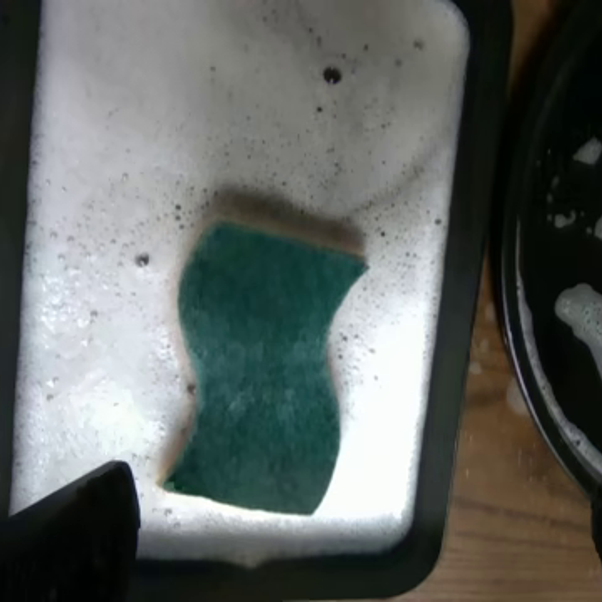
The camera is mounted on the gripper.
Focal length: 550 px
Robot, how far forward along the approach axis is the dark green sponge at pixel x=265, y=283 from your fingertips?
a. 7 centimeters b. 13 centimeters
Answer: b. 13 centimeters
Identify whether the dark green sponge at pixel x=265, y=283 is left or right of the gripper in the image.
a. right b. left
Answer: b. left
